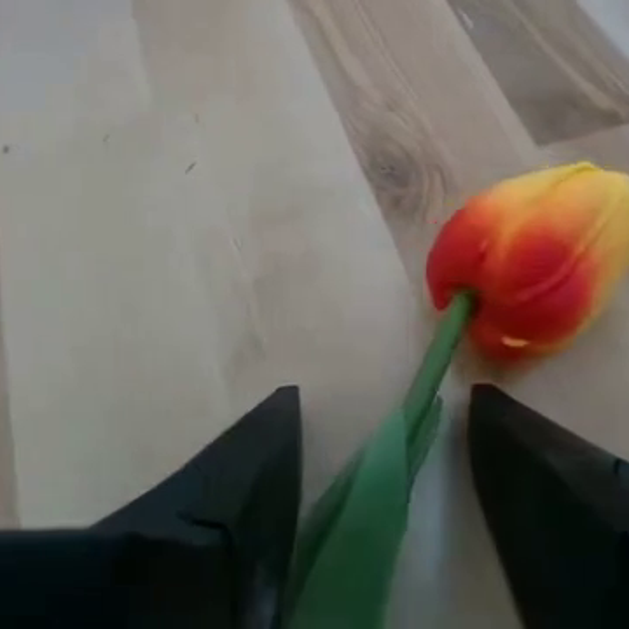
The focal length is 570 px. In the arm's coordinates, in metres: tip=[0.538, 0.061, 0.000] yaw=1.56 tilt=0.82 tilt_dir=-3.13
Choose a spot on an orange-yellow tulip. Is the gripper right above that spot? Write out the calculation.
Orange-yellow tulip: at (546, 254)
Going straight down, the gripper lands at: (388, 411)
Error right in the picture ≈ 0.024 m
Error up in the picture ≈ 0.017 m
Picture right, in the arm's axes = (cos(yaw), sin(yaw)) = (cos(1.56), sin(1.56)) = (0.011, 1.000)
Picture up, in the arm's axes = (-sin(yaw), cos(yaw)) = (-1.000, 0.011)
Move = error right * picture right + error up * picture up = 0.024 * (0.011, 1.000) + 0.017 * (-1.000, 0.011) = (-0.017, 0.024) m
Target = tip + move = (0.538, 0.061) + (-0.017, 0.024) = (0.521, 0.085) m
Length of the move = sqrt((-0.017)^2 + 0.024^2) = 0.029 m
Lined up (within 0.02 m)? 0.029 >= 0.02, so no
